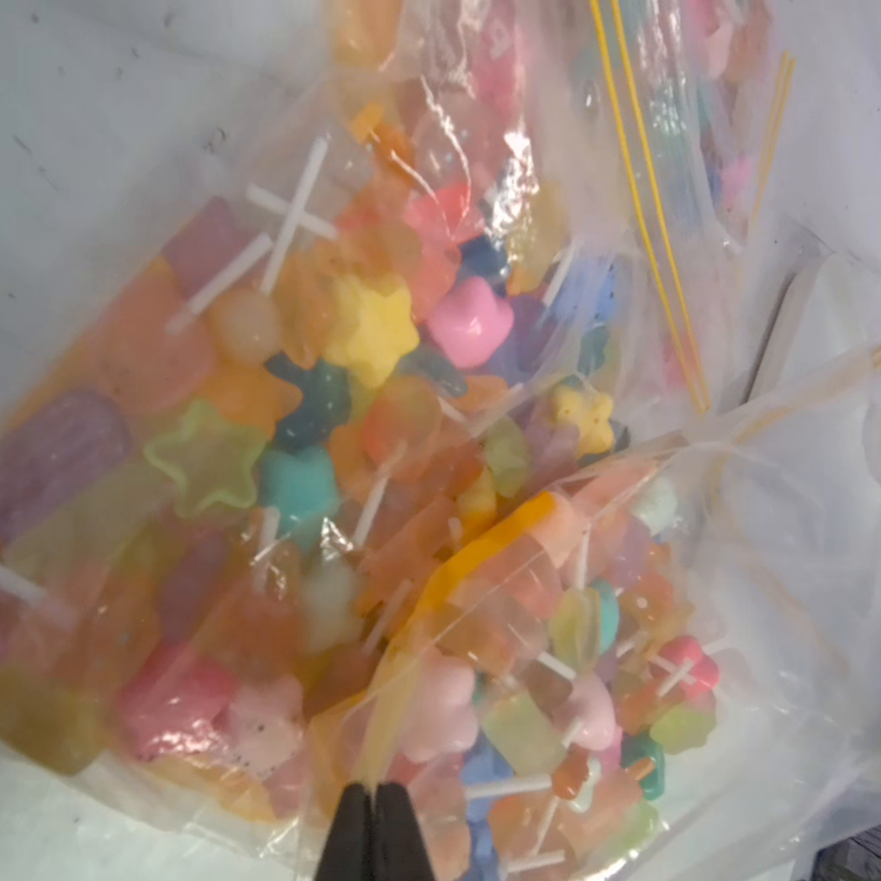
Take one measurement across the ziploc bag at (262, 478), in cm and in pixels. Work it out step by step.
True span ≈ 16.6 cm
Edge pixels: (45, 766), (529, 126)
Span in pixels = √((529 − 45)² + (766 − 126)²) = 802 px
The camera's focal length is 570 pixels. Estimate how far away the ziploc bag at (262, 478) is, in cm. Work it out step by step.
Distance = focal length × true span / span in pixels = 570 × 16.6 / 802 = 11.8 cm
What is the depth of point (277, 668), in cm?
12.1
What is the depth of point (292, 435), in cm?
11.9
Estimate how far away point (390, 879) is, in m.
0.072
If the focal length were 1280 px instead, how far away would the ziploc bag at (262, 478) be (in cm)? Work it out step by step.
Distance = focal length × true span / span in pixels = 1280 × 16.6 / 802 = 26.5 cm
